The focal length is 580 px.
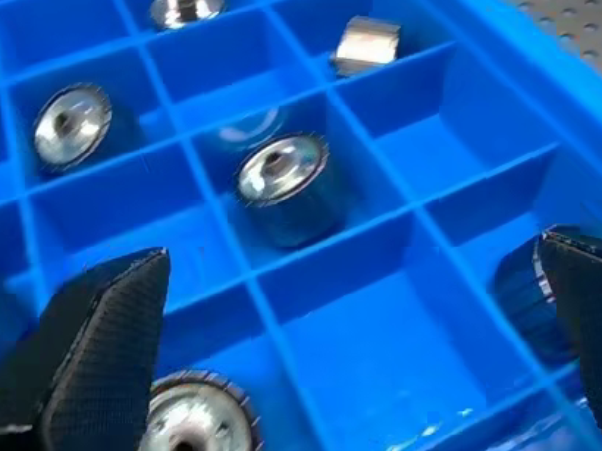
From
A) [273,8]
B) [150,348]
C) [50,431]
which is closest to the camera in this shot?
[50,431]

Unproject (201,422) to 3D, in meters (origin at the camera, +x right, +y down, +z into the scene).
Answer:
(-0.025, 0.050, 0.150)

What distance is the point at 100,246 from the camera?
198mm

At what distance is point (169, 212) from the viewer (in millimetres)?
203

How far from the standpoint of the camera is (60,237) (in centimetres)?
18.9

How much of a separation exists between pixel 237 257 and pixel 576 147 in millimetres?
101

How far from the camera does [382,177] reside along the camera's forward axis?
0.177 m

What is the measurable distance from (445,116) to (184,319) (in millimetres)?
127

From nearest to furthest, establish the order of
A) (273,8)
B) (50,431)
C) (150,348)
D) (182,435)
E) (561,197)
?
(50,431), (150,348), (182,435), (561,197), (273,8)

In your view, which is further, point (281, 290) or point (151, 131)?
point (151, 131)

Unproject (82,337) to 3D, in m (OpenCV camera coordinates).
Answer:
(-0.026, 0.013, 0.071)

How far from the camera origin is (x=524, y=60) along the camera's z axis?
17.3cm

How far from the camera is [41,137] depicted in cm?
20.0

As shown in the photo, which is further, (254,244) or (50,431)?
(254,244)

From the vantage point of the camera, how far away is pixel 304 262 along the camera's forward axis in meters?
0.162

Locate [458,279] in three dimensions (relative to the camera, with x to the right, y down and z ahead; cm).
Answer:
(4.2, 1.4, 15.5)

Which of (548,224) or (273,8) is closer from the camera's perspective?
(548,224)

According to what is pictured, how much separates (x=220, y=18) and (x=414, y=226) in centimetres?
11.5

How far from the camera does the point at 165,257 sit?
0.100 metres

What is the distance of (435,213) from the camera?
0.559 feet

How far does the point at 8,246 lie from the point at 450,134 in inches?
6.25

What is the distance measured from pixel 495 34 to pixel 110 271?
0.479 ft

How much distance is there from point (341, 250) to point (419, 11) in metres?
0.105
